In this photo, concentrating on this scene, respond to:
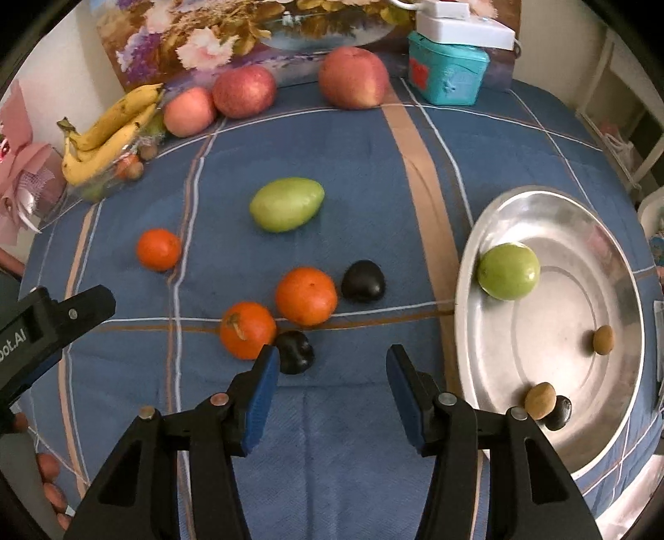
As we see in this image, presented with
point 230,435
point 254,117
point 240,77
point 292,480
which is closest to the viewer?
point 230,435

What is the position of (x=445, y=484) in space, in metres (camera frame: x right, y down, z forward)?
(0.027, 0.047, 0.042)

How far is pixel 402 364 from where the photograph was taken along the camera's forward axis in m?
0.093

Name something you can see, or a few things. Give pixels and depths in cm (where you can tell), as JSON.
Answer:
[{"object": "steel bowl", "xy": [567, 298]}, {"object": "green round fruit", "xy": [508, 271], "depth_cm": 12.9}, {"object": "table", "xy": [374, 175], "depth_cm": 18.9}, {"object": "pale green mango-shaped fruit", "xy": [286, 204], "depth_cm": 16.2}, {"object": "small dark plum", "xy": [294, 351], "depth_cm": 14.3}]

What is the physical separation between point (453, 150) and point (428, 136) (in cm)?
2.7

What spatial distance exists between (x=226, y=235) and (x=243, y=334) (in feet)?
0.306

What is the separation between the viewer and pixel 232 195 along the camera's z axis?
0.204m

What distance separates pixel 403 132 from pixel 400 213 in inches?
3.81

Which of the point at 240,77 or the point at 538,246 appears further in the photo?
the point at 240,77

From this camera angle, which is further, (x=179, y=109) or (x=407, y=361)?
(x=179, y=109)

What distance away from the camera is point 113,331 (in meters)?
0.178

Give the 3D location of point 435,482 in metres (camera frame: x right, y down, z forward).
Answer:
(0.026, 0.048, 0.044)

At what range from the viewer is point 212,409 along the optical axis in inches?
2.67

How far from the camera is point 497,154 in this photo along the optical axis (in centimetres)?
18.8

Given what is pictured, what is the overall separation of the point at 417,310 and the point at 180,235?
0.208m

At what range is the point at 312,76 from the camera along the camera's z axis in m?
0.255

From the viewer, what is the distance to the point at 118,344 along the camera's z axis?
174 mm

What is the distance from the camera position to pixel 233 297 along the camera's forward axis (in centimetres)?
17.5
